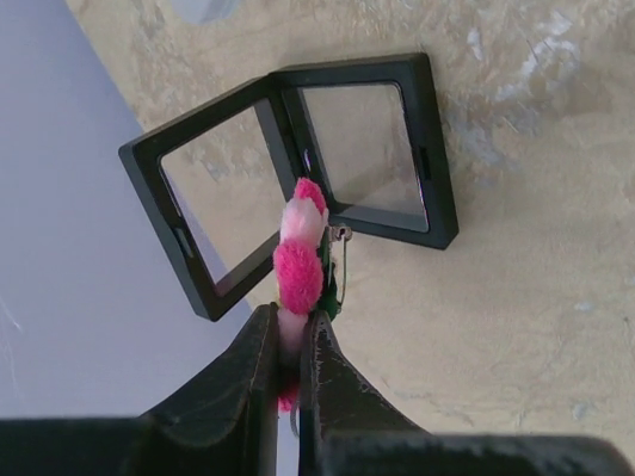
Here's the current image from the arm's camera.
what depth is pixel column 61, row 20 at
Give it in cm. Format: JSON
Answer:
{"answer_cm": 32.5}
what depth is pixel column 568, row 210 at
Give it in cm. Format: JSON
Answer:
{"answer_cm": 15.6}
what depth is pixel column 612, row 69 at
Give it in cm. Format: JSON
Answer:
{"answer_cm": 12.7}
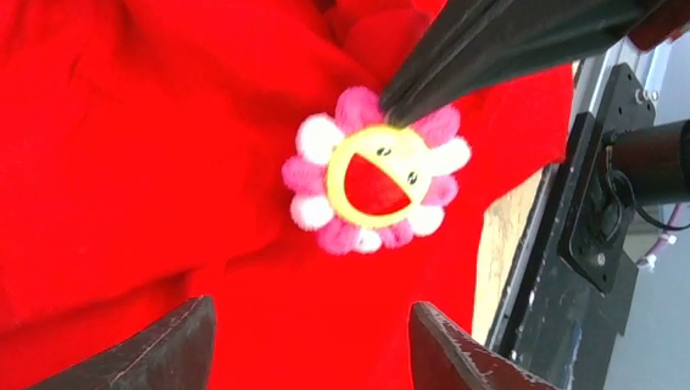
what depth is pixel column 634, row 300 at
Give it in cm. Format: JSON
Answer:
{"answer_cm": 45.2}
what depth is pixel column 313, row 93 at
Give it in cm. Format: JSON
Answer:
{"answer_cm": 21.4}
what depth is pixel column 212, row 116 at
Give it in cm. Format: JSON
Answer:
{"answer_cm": 22.3}
